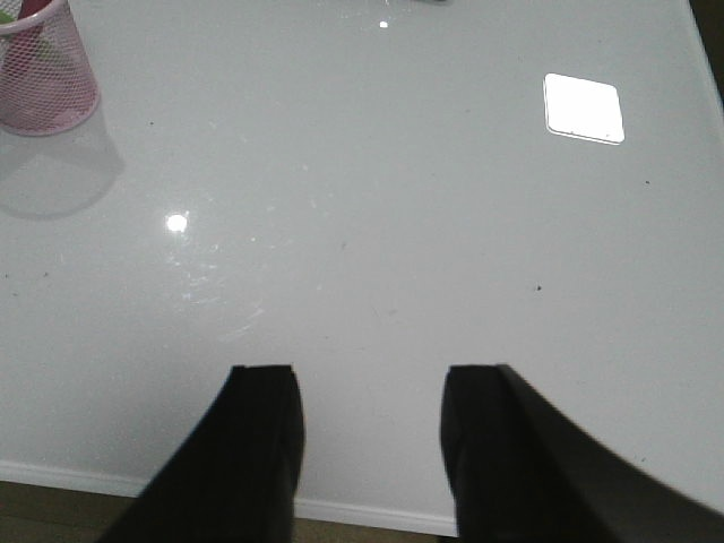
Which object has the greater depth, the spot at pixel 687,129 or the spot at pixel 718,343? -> the spot at pixel 687,129
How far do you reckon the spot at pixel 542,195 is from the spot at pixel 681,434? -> 20.3 cm
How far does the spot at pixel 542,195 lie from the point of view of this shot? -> 46.6 cm
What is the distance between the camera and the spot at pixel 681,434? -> 38.0 cm
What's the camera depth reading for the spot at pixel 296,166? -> 44.5 cm
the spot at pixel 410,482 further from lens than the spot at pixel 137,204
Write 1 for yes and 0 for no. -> 0
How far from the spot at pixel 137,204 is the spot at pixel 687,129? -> 49.4 cm
